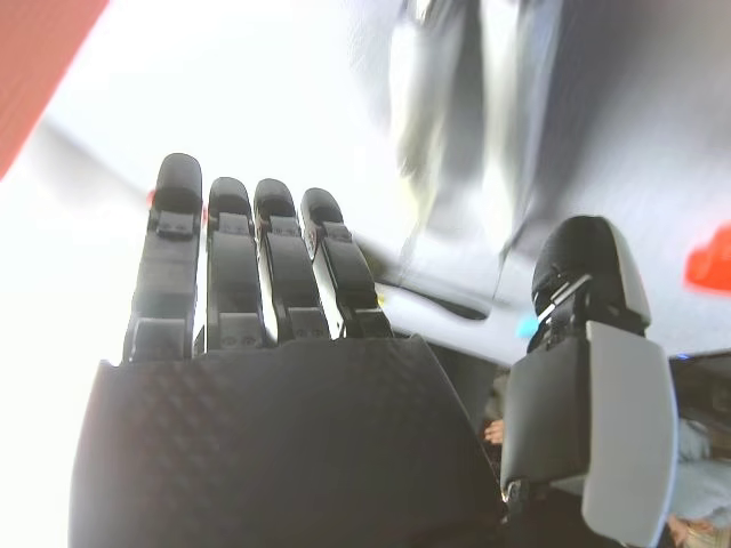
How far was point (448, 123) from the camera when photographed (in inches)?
6.60

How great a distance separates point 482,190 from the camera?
0.683 feet

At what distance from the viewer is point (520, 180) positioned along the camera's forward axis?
191 millimetres

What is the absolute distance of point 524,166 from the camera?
18.0cm

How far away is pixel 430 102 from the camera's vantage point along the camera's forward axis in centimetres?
15.8

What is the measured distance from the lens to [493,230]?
0.808 ft
